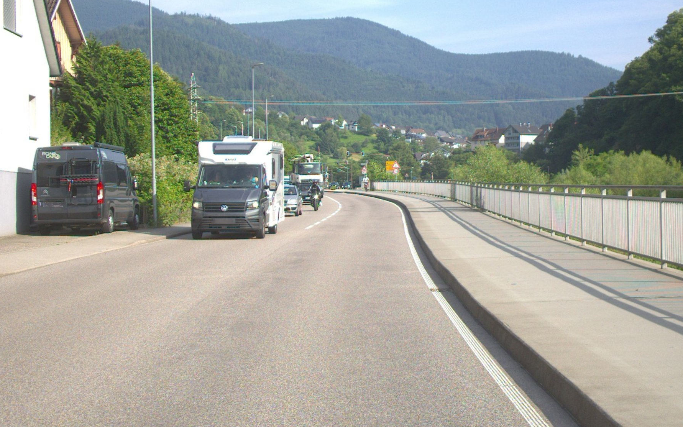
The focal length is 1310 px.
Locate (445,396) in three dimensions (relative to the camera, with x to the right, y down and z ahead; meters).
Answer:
(0.77, 1.34, 9.67)

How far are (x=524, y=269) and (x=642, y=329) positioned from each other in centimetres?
842

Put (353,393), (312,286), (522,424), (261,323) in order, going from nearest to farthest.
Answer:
1. (522,424)
2. (353,393)
3. (261,323)
4. (312,286)

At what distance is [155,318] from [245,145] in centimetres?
2438

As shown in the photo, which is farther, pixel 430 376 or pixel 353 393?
pixel 430 376

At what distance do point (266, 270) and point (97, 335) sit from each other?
9778 millimetres

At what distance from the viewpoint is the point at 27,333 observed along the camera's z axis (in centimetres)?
1344

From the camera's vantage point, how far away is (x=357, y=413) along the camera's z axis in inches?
350

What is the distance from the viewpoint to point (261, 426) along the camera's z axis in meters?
8.42

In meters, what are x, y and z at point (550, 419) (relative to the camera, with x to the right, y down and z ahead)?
(1.39, 1.36, 8.72)

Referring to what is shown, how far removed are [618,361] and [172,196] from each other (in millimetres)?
34989

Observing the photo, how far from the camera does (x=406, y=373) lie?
35.7ft

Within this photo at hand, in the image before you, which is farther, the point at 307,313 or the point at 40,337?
the point at 307,313

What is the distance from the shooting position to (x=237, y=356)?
11.8m

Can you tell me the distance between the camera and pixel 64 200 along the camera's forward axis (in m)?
36.1

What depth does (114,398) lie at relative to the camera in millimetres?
9418

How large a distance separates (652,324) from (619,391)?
3.96m

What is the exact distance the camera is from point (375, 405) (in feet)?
30.4

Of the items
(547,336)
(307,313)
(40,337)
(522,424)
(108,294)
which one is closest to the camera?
(522,424)

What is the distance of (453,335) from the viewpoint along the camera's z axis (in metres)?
13.6

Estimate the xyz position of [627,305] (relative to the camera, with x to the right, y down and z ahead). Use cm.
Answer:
(313, 100, 1437)

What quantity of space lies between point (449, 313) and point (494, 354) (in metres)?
3.81

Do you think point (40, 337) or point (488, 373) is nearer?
point (488, 373)
